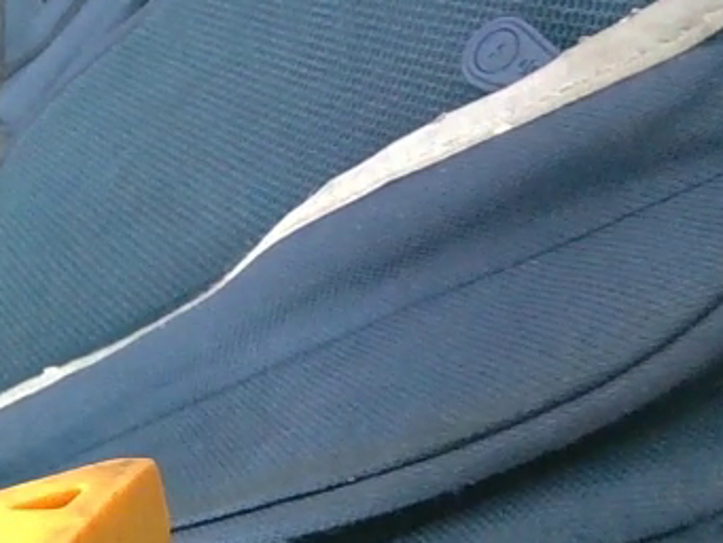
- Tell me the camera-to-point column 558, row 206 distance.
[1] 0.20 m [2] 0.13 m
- 2
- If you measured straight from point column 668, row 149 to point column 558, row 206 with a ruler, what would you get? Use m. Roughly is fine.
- 0.02 m.
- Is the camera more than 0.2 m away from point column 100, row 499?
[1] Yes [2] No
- 2
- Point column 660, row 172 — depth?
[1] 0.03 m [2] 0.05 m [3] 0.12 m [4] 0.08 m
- 3
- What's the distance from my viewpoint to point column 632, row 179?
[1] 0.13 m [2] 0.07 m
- 1
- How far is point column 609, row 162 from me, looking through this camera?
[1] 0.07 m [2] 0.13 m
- 2
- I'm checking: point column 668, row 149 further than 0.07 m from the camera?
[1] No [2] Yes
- 2
